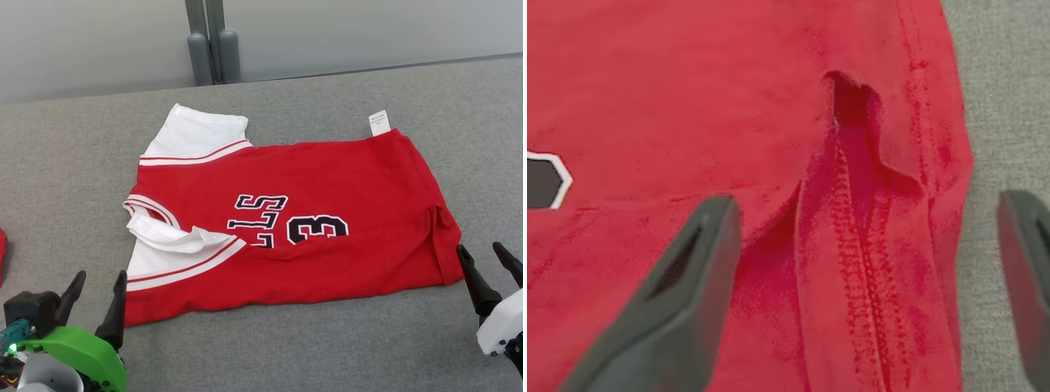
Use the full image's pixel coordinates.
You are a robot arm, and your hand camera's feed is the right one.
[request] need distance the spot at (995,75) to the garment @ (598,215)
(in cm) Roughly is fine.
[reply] It's about 15 centimeters.
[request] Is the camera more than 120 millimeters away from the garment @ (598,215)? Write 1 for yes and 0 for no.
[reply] 1
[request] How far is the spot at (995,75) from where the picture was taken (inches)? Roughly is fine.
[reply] Depth: 9 inches.
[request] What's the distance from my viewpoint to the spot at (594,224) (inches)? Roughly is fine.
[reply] Its depth is about 8 inches.
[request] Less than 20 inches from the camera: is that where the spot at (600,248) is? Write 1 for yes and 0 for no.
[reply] 1
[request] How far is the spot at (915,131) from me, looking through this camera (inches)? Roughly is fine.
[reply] I'd say 7 inches.
